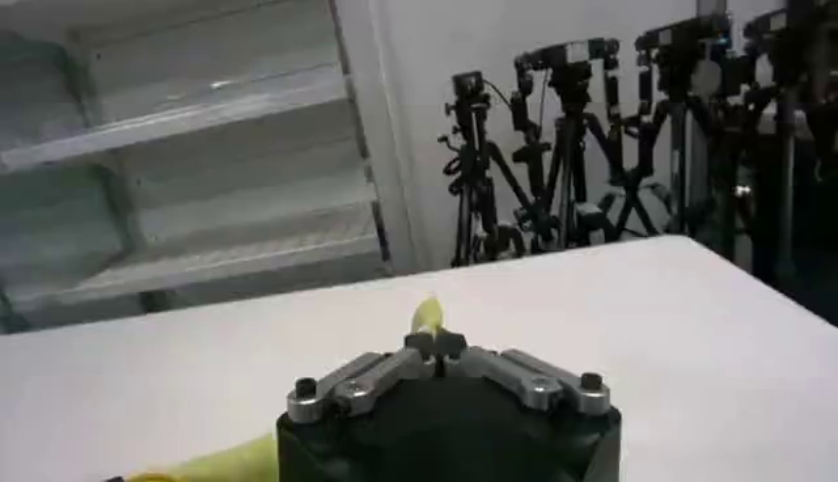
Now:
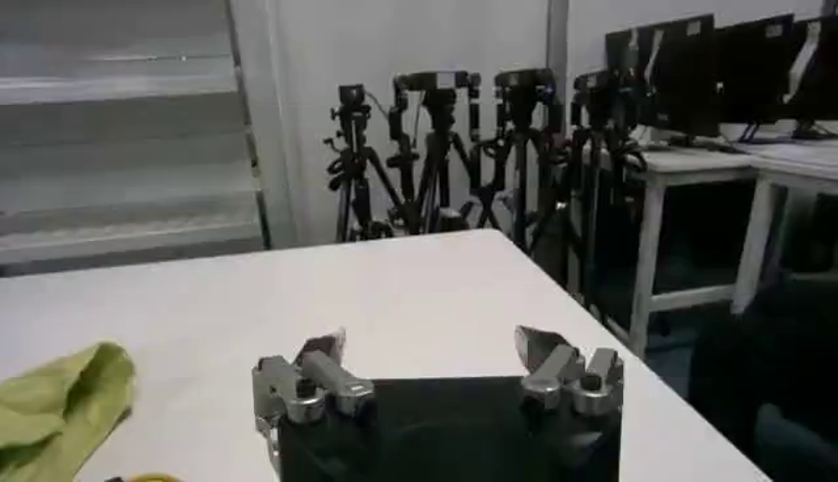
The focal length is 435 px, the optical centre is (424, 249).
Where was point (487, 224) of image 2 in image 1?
[634, 218]
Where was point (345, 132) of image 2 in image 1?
[462, 128]
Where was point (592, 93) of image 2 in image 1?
[777, 39]
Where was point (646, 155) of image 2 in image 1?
out of view
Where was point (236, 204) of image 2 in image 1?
[352, 217]
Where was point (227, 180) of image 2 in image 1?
[342, 191]
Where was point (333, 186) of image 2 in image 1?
[453, 190]
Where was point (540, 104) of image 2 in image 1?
[703, 62]
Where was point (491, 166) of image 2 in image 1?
[635, 149]
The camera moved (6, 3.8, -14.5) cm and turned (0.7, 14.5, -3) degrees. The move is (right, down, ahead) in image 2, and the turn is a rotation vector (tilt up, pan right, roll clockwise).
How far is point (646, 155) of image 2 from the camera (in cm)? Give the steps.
Match in image 1: out of view, so can't triangulate
Depth ≈ 148.8 cm
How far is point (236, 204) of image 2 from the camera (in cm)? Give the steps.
Match in image 1: (352, 217)
Lens distortion: small
With the camera's turn undone = (352, 217) rotated by (-0.7, -14.5, 3) degrees = (233, 213)
Parallax in y = 213 - 204 = 9 px, too small to triangulate
Depth ≈ 132.1 cm
